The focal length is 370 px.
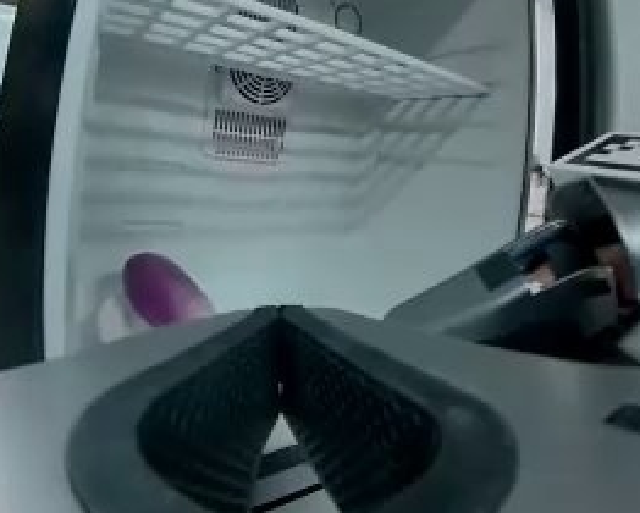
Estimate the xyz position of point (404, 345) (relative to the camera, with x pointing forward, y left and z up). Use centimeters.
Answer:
(9.7, -2.1, -2.3)

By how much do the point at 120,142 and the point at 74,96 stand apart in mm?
219

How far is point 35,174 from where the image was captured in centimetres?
10.9

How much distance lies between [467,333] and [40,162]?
0.18 meters

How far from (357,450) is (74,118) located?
0.14 meters

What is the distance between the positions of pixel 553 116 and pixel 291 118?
279mm

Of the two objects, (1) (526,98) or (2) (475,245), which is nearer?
(1) (526,98)

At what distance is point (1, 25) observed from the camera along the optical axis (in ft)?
4.92

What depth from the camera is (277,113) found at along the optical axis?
1.278 feet

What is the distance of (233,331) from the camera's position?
10.5 centimetres

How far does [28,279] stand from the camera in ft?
0.39

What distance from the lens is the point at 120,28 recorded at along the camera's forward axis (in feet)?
0.70

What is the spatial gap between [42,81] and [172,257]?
0.937 ft

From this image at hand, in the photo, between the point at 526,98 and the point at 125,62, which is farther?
the point at 526,98

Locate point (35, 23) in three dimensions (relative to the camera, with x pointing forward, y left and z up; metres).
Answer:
(0.089, 0.102, 0.076)

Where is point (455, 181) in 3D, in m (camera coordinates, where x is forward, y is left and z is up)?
(0.399, -0.152, 0.076)

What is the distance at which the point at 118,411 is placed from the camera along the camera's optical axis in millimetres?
67

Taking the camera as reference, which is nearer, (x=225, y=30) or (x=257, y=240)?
(x=225, y=30)

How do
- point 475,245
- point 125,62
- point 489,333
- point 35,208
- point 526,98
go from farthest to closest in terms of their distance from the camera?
point 475,245
point 526,98
point 125,62
point 489,333
point 35,208

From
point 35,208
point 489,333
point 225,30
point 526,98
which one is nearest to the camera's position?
point 35,208

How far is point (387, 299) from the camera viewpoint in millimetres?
489

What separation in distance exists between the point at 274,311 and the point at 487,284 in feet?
0.34

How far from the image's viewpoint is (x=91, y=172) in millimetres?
295
